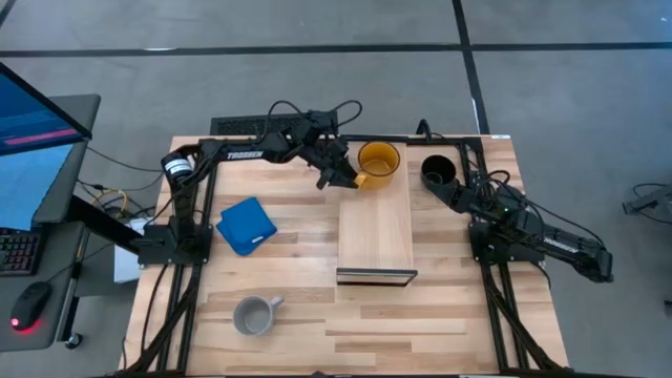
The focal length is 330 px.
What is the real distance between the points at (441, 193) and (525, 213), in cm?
21.4
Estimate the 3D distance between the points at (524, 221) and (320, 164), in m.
0.540
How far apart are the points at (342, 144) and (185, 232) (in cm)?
48.2
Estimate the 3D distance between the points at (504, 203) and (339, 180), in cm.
40.6
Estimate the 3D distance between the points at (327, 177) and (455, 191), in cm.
32.8
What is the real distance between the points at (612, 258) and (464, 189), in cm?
45.2
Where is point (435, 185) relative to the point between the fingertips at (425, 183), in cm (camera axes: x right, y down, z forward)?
2.0, 0.6, -1.7
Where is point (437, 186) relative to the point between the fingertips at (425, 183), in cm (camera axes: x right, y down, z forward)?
2.5, 0.9, -1.9
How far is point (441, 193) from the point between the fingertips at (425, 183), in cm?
5.0
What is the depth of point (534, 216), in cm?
85.1
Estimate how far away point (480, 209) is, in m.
0.856
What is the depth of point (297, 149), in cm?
84.5
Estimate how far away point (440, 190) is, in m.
0.878
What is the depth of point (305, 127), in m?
0.835
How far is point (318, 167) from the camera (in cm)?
90.6
